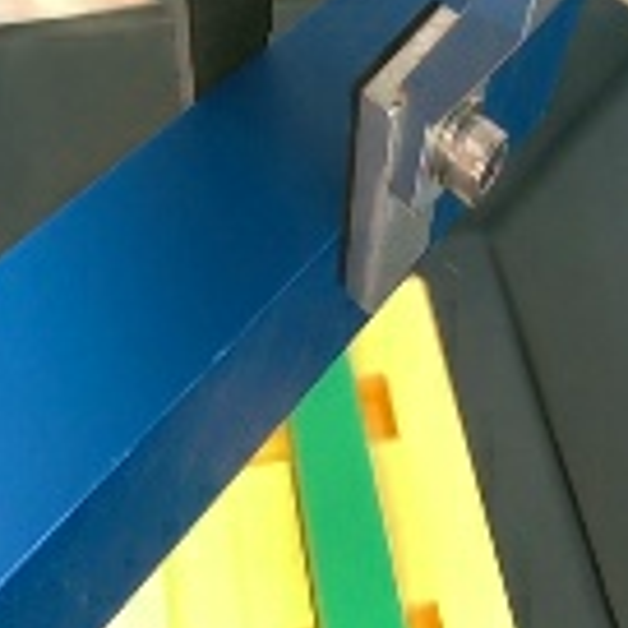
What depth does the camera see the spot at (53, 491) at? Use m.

0.109 m

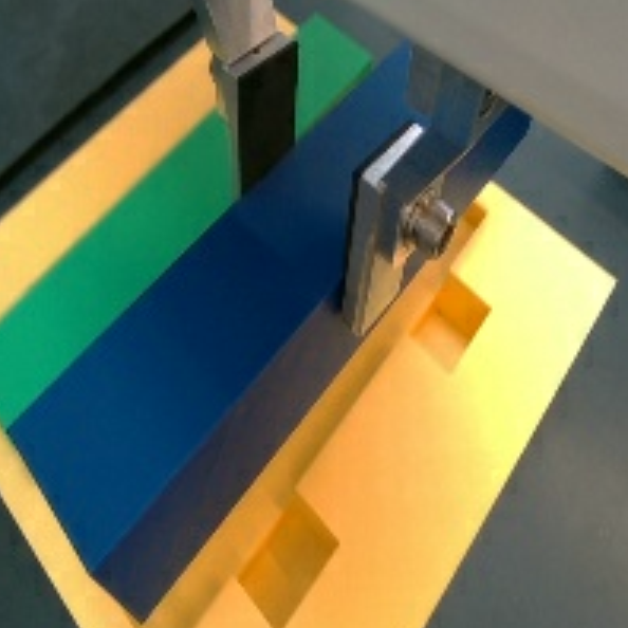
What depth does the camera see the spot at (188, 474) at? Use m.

0.109 m

